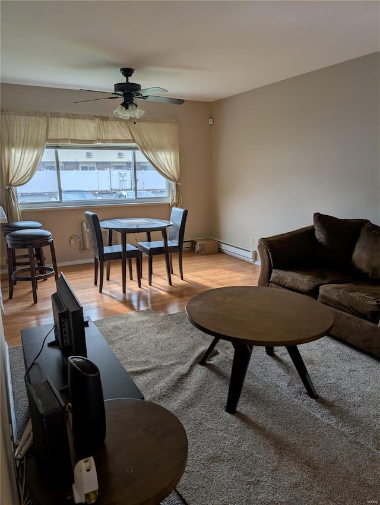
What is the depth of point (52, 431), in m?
1.01
